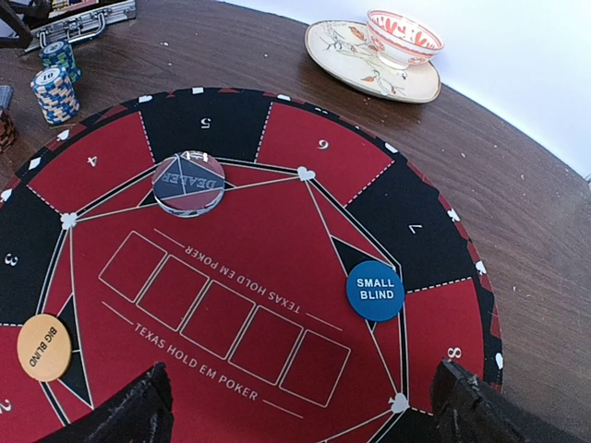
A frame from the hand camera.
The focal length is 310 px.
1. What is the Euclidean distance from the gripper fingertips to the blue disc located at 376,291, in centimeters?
14.7 centimeters
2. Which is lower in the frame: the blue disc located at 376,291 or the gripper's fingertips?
the gripper's fingertips
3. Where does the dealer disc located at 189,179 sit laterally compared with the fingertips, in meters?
0.091 meters to the left
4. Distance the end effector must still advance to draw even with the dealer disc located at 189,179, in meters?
0.171 meters
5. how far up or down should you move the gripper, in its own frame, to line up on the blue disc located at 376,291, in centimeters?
5.5 centimeters down
